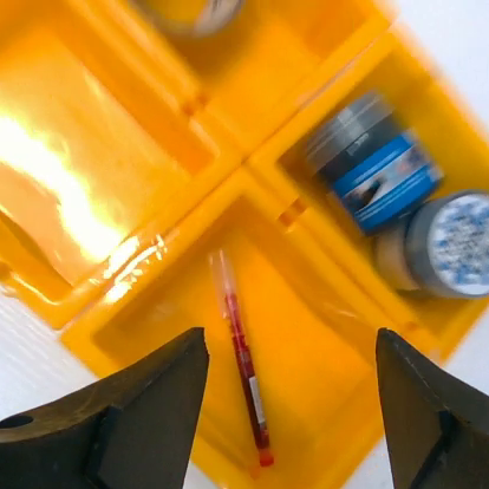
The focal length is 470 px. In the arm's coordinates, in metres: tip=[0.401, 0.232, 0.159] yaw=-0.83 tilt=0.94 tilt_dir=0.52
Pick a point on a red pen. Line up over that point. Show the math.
Red pen: at (241, 359)
Spot straight below the gripper: (235, 320)
Offset right in the image: about 0.005 m
Offset up in the image: about -0.025 m
Image right, in the arm's axes = (cos(yaw), sin(yaw)) = (cos(-0.83), sin(-0.83)) = (0.675, -0.738)
Image up, in the arm's axes = (-sin(yaw), cos(yaw)) = (0.738, 0.675)
Move = offset right * image right + offset up * image up = 0.005 * (0.675, -0.738) + (-0.025) * (0.738, 0.675) = (-0.015, -0.021) m
New position = tip + move = (0.401, 0.232) + (-0.015, -0.021) = (0.386, 0.211) m
Length of the move = sqrt((-0.015)^2 + (-0.021)^2) = 0.026 m
Lined up before moving (within 0.02 m)? 0.026 >= 0.02, so no
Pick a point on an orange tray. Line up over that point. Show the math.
Orange tray: at (26, 284)
Spot straight below the gripper: (235, 320)
Offset right in the image: about -0.097 m
Offset up in the image: about 0.020 m
Image right, in the arm's axes = (cos(yaw), sin(yaw)) = (cos(-0.83), sin(-0.83)) = (0.675, -0.738)
Image up, in the arm's axes = (-sin(yaw), cos(yaw)) = (0.738, 0.675)
Move = offset right * image right + offset up * image up = -0.097 * (0.675, -0.738) + 0.020 * (0.738, 0.675) = (-0.051, 0.085) m
New position = tip + move = (0.401, 0.232) + (-0.051, 0.085) = (0.350, 0.317) m
Length of the move = sqrt((-0.051)^2 + 0.085^2) = 0.099 m
Lined up before moving (within 0.02 m)? 0.099 >= 0.02, so no
